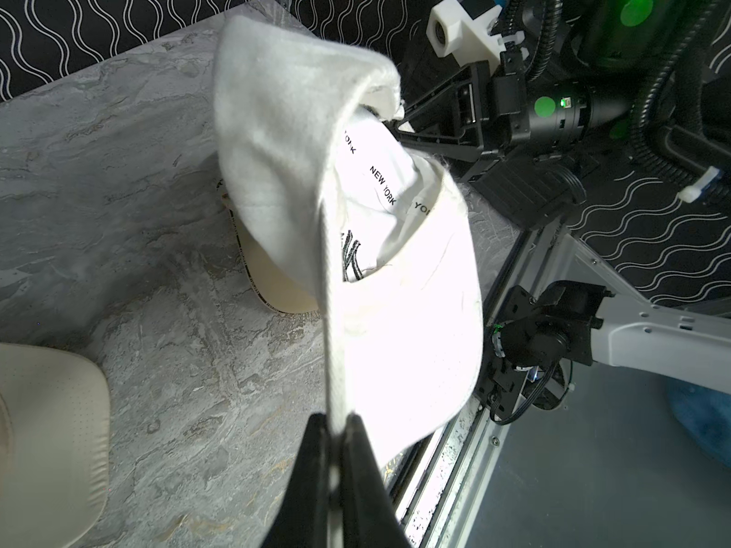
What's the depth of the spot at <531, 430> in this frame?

About 46.2 centimetres.

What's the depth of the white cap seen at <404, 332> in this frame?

About 17.0 centimetres.

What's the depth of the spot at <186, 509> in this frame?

About 30.5 centimetres.

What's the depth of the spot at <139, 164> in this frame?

About 40.1 centimetres.

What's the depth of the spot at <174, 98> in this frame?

About 45.2 centimetres.

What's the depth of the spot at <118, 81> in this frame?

About 43.0 centimetres.

